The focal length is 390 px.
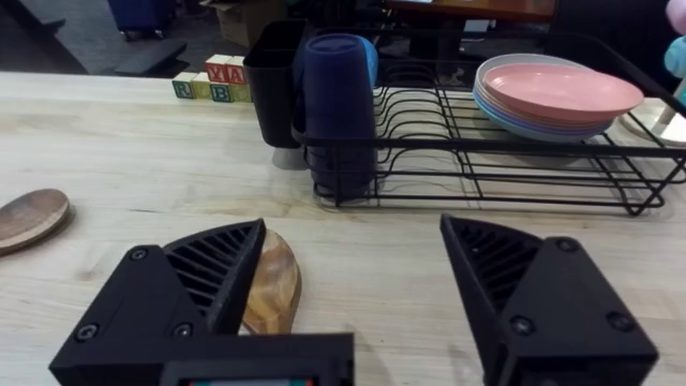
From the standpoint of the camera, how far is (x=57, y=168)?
46.3 centimetres

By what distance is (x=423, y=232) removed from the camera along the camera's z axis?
390mm

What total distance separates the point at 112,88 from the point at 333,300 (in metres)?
0.53

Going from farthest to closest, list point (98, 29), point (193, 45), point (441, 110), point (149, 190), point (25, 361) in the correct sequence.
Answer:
1. point (98, 29)
2. point (193, 45)
3. point (441, 110)
4. point (149, 190)
5. point (25, 361)

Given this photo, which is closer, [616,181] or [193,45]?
[616,181]

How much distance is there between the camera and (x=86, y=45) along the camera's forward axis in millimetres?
3066

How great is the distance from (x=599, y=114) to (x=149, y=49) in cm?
116.1

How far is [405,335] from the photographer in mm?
306

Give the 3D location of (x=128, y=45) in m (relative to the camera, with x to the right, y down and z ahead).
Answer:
(-1.726, -1.115, 3.074)

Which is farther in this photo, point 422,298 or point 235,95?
point 235,95

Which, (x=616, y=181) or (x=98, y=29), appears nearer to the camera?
(x=616, y=181)

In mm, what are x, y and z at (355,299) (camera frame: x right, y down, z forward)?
(6, 95, 330)

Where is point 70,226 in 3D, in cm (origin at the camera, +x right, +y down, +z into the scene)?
(-27.8, 4.0, 39.2)

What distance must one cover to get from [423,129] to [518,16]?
1.03m

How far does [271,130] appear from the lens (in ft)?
1.41

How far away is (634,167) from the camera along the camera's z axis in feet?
1.52

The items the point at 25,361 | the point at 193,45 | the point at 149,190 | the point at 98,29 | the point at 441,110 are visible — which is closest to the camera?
the point at 25,361

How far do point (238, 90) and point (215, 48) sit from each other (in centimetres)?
276.0

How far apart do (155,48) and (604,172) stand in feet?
3.83

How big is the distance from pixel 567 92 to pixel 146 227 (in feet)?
1.74

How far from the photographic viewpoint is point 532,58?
0.56 meters

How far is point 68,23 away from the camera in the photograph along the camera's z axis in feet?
11.32

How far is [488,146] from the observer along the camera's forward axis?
1.204ft
